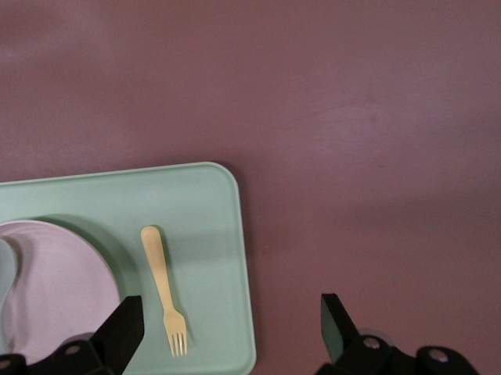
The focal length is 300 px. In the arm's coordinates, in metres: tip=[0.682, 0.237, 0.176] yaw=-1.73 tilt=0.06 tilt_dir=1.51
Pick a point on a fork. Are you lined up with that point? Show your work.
Fork: at (164, 290)
Where the gripper would land: (251, 221)
Gap right in the picture ≈ -0.102 m
Gap up in the picture ≈ -0.080 m
Picture right, in the arm's axes = (cos(yaw), sin(yaw)) = (cos(-1.73), sin(-1.73)) = (-0.159, -0.987)
Picture up, in the arm's axes = (-sin(yaw), cos(yaw)) = (0.987, -0.159)
Move = gap right × picture right + gap up × picture up = -0.102 × (-0.159, -0.987) + (-0.080) × (0.987, -0.159) = (-0.063, 0.113) m
New position = tip + move = (0.682, 0.237) + (-0.063, 0.113) = (0.619, 0.350) m
Length of the move = √((-0.063)² + 0.113²) = 0.129 m
Lined up (within 0.02 m)? 0.129 ≥ 0.02, so no
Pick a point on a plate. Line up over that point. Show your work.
Plate: at (63, 290)
Where the gripper would land: (251, 221)
Gap right in the picture ≈ -0.225 m
Gap up in the picture ≈ -0.081 m
Picture right, in the arm's axes = (cos(yaw), sin(yaw)) = (cos(-1.73), sin(-1.73)) = (-0.159, -0.987)
Picture up, in the arm's axes = (-sin(yaw), cos(yaw)) = (0.987, -0.159)
Move = gap right × picture right + gap up × picture up = -0.225 × (-0.159, -0.987) + (-0.081) × (0.987, -0.159) = (-0.044, 0.235) m
New position = tip + move = (0.682, 0.237) + (-0.044, 0.235) = (0.638, 0.472) m
Length of the move = √((-0.044)² + 0.235²) = 0.239 m
Lined up before moving (within 0.02 m)? 0.239 ≥ 0.02, so no
